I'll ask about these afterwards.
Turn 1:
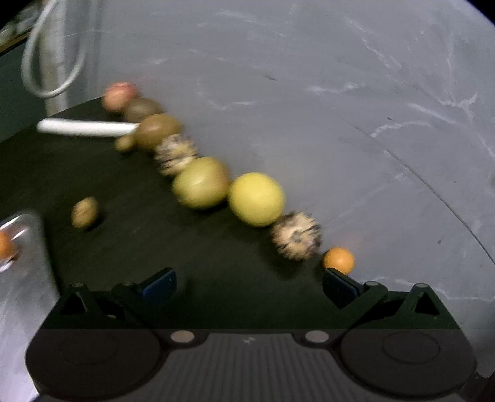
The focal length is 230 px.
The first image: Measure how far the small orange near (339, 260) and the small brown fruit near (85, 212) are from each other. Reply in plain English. The actual distance between the small orange near (339, 260) and the small brown fruit near (85, 212) is close to 0.264m.
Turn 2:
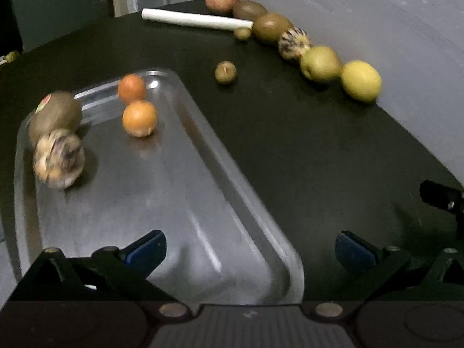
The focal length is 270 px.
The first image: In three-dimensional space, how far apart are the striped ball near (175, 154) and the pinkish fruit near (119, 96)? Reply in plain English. The straight-line distance between the striped ball near (175, 154) and the pinkish fruit near (119, 96) is 0.205m.
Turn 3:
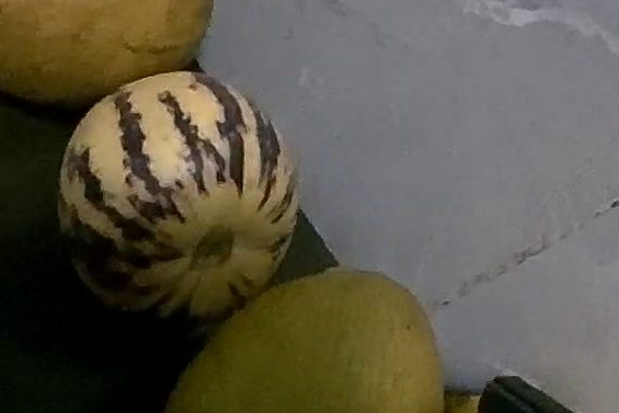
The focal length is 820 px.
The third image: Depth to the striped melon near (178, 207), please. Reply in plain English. The striped melon near (178, 207) sits 0.149m from the camera.
